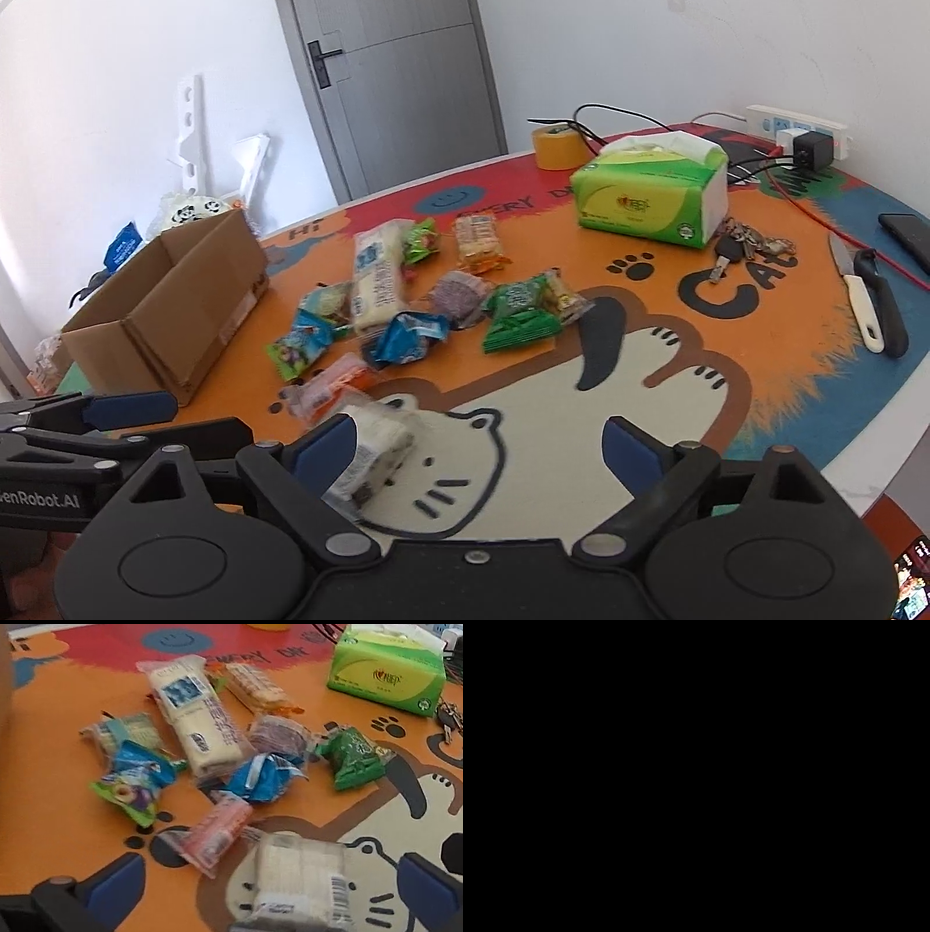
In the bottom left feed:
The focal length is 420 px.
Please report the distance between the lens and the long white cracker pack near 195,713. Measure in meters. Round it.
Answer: Roughly 0.32 meters from the viewpoint.
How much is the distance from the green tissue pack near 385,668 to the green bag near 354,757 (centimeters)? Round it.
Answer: Best guess: 17 centimeters.
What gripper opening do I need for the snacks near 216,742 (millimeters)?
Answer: 44 millimeters or so.
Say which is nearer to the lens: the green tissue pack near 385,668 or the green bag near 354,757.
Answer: The green bag.
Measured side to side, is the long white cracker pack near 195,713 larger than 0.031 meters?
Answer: yes
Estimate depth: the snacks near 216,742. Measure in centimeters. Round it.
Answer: It's 31 centimeters away.
